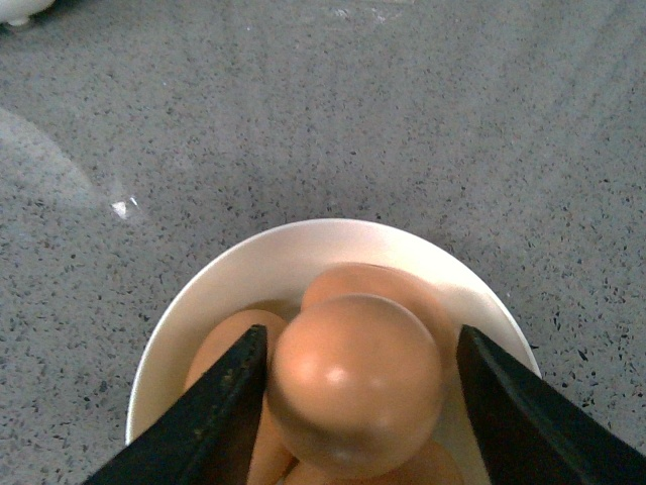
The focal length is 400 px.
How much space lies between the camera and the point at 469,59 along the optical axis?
0.864 feet

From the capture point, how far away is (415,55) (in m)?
0.26

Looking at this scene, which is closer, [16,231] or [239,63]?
[16,231]

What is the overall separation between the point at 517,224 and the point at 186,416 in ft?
0.60

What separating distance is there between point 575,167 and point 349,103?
131 mm

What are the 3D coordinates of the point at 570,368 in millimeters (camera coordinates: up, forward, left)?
(-50, 164, -102)

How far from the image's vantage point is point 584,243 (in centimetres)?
19.4

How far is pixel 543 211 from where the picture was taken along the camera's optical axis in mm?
203

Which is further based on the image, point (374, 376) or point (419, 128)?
point (419, 128)

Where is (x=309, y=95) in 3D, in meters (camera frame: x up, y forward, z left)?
(0.091, 0.240, 0.009)

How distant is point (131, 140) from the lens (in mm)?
217

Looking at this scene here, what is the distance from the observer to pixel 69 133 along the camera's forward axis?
21.9 centimetres

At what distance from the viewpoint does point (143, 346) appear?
0.16 m

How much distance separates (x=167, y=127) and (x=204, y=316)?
5.49 inches

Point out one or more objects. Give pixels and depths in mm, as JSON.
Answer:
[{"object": "egg", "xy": [353, 385], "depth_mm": 83}, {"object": "white bowl", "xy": [262, 253], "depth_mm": 136}]

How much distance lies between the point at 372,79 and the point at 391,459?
0.731ft

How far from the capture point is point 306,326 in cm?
9.2
